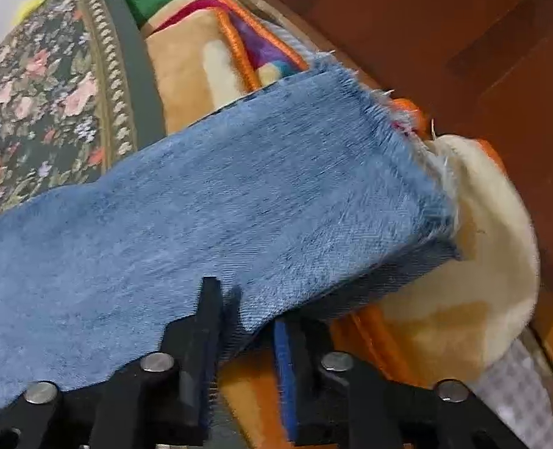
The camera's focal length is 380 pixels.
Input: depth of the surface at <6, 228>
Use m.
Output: I'd estimate 0.224 meters.
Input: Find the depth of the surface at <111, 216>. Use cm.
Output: Its depth is about 18.5 centimeters.
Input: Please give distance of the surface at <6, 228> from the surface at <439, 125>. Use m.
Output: About 0.733 meters apart.
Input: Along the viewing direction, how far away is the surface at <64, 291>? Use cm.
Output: 17.5 centimeters.
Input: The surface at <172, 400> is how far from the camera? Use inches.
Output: Approximately 2.8 inches.
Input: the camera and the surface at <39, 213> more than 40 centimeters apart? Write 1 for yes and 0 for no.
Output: 0
